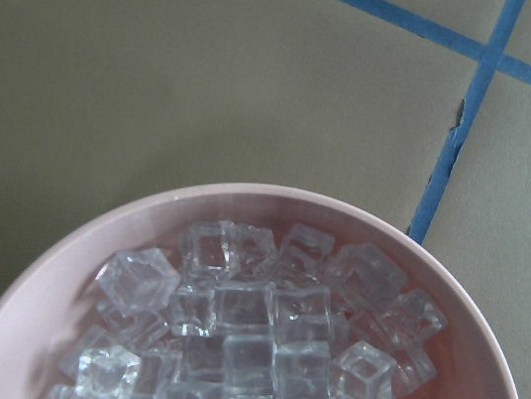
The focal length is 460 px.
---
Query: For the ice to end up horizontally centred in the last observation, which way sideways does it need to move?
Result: right
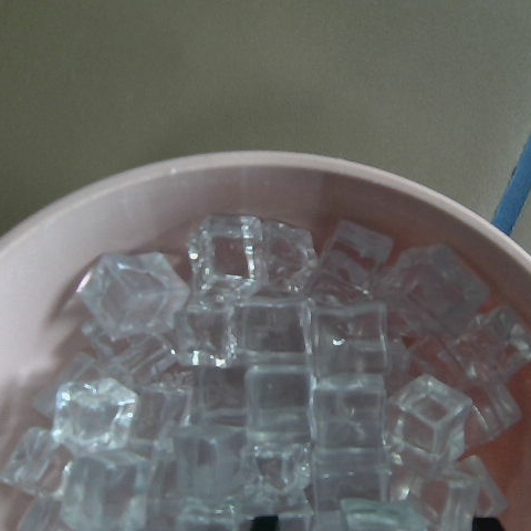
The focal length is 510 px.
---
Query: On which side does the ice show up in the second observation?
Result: left
